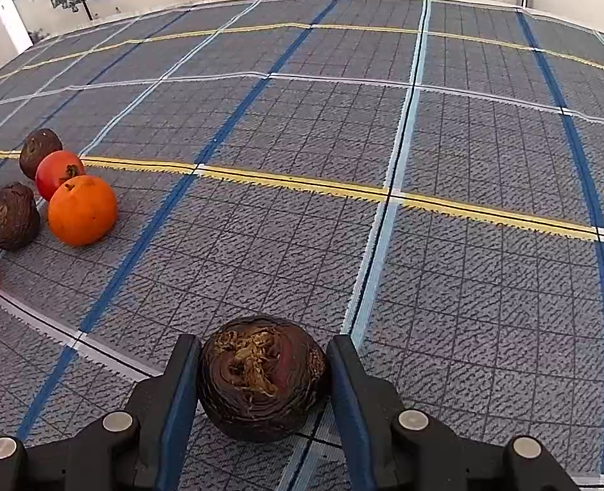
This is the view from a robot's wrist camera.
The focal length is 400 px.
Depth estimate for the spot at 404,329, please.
Approx. 134 mm
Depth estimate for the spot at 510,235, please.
Approx. 153 mm
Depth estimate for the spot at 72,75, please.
Approx. 370 mm
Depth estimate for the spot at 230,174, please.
Approx. 199 mm
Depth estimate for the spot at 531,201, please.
Approx. 164 mm
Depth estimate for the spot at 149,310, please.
Approx. 150 mm
